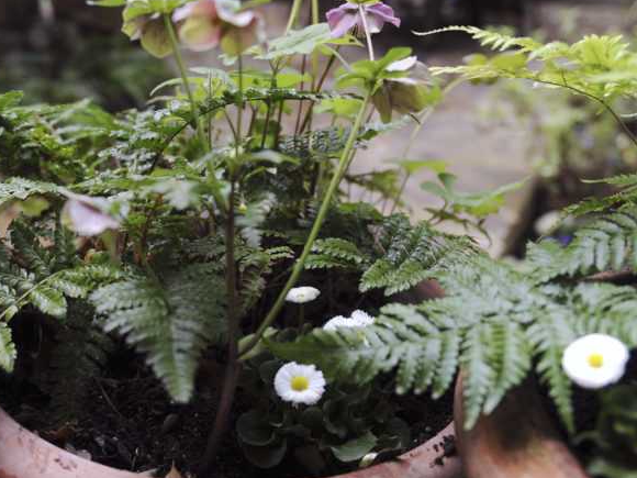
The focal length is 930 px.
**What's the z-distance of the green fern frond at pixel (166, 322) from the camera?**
About 633 mm.

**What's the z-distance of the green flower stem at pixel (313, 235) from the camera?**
About 656 mm.

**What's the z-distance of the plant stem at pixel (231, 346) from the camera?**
About 693 mm.

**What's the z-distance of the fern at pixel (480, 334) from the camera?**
About 615 mm.

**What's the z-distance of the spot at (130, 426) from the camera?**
About 793 mm.

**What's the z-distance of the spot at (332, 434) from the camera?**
About 760 mm.

